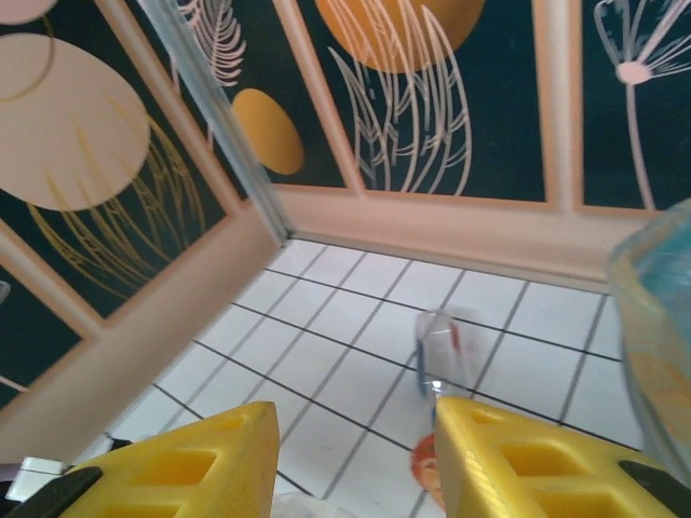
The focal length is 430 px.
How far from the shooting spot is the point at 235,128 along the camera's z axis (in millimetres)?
842

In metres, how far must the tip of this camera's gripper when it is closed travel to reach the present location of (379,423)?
0.478

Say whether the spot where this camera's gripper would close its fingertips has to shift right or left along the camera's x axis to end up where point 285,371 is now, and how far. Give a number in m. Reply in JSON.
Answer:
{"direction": "left", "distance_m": 0.094}

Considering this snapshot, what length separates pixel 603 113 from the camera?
0.454 m

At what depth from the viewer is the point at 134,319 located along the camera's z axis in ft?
2.550

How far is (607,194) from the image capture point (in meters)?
0.512

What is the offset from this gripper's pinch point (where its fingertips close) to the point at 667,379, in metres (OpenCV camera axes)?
(0.126, 0.011, 0.074)

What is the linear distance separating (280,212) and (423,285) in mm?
413

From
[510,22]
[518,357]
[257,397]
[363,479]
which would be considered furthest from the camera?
[257,397]

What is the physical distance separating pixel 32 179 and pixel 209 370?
397mm

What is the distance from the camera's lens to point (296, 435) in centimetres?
56.7

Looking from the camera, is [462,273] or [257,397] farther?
[462,273]

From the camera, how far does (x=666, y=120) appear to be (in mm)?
425

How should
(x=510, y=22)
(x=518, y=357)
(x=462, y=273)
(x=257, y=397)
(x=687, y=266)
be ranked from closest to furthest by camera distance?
(x=687, y=266)
(x=510, y=22)
(x=518, y=357)
(x=257, y=397)
(x=462, y=273)

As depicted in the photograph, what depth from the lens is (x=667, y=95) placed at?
41.1cm

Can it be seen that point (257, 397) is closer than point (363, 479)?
No

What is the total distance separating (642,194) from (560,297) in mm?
165

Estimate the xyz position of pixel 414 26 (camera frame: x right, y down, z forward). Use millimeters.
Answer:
(83, -284, 508)

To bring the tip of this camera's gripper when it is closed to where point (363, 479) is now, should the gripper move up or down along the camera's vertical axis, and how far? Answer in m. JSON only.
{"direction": "down", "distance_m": 0.216}

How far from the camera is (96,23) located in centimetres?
65.7

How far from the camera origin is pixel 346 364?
629mm

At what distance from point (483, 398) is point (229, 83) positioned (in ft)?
2.203

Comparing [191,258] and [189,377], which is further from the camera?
[191,258]

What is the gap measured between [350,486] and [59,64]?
71.8 centimetres

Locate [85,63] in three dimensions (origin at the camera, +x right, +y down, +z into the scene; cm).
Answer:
(-40.3, -31.1, 65.5)

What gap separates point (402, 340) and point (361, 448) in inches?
6.57

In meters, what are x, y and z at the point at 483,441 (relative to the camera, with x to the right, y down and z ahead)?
(0.022, 0.029, 0.069)
